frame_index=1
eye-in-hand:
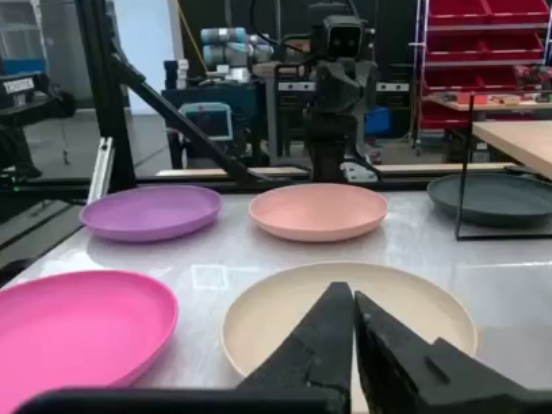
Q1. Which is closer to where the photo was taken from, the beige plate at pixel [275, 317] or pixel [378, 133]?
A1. The beige plate at pixel [275, 317]

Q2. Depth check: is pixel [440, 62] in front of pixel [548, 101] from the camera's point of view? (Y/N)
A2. N

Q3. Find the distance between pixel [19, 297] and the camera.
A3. 41 cm

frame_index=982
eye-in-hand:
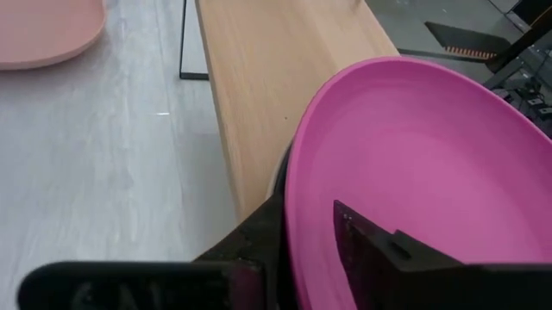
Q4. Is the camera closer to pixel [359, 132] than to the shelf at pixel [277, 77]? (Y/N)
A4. Y

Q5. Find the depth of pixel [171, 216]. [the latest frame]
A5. 27 cm

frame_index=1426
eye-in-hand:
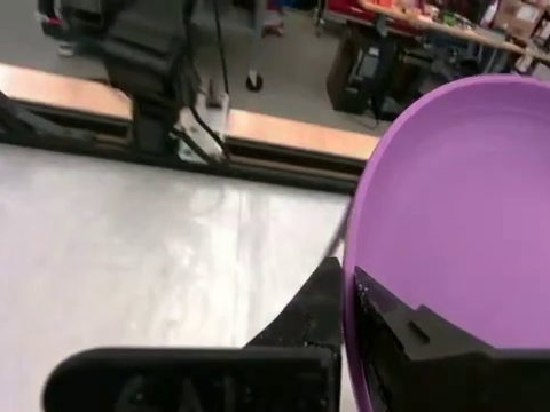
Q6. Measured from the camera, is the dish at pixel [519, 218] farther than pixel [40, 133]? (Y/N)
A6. N

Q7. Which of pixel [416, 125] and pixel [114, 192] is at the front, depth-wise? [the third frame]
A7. Pixel [416, 125]

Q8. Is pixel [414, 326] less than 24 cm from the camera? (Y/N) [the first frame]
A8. N

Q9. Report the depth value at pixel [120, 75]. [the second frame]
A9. 33 cm

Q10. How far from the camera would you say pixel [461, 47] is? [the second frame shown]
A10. 273 cm

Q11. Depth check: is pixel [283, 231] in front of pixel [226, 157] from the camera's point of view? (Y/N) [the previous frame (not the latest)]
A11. Y

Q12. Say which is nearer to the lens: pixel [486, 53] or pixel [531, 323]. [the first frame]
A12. Pixel [531, 323]

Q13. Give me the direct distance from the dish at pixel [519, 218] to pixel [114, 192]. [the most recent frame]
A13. 38 cm

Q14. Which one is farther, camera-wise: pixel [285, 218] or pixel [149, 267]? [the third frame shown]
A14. Pixel [285, 218]

